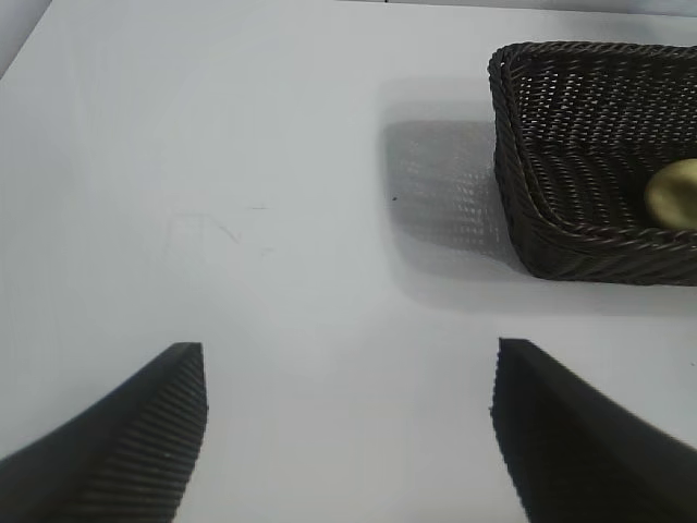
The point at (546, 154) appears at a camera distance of 19.9 inches.
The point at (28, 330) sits 14.8 inches from the camera.
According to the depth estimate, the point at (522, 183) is 14.4 inches from the camera.
